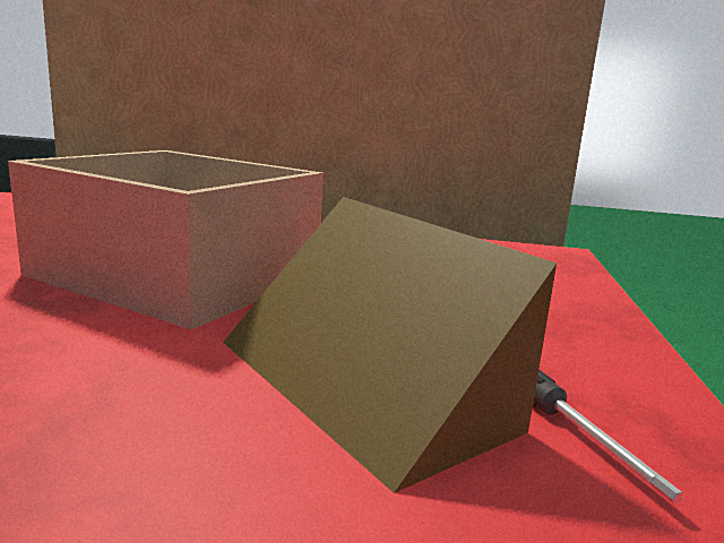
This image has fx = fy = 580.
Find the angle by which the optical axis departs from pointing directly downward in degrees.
73
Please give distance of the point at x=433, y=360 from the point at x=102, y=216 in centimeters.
22
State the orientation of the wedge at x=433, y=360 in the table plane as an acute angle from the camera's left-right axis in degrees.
54
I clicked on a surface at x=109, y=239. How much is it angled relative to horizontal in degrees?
90
